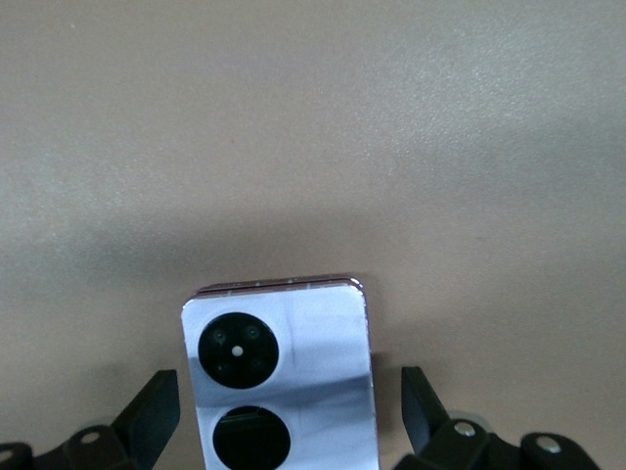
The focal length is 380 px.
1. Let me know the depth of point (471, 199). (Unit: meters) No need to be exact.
~0.15 meters
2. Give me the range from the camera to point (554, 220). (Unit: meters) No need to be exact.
~0.15 meters
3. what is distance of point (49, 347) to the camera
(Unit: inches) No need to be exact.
~7 inches
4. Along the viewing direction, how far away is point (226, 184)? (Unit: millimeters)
~156 millimeters
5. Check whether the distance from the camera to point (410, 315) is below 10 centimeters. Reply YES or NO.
NO
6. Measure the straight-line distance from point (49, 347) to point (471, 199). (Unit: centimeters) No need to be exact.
~19 centimeters
